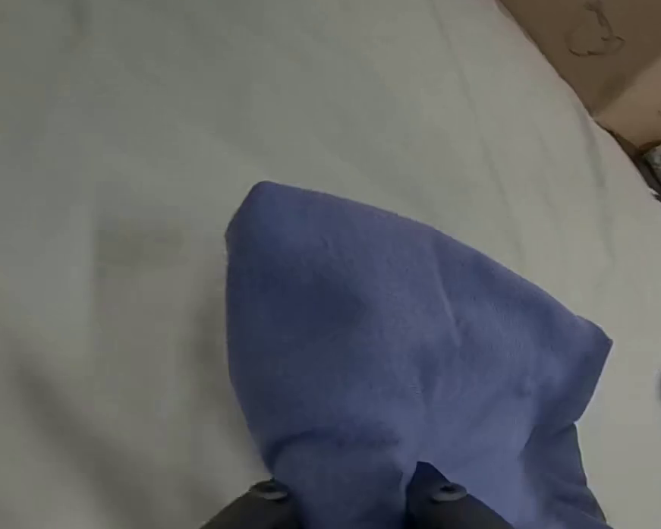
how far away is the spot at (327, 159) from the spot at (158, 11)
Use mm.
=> That's roughly 173 millimetres.
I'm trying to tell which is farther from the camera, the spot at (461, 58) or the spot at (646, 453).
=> The spot at (461, 58) is farther.
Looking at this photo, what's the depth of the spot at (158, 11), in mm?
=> It's roughly 265 millimetres from the lens.
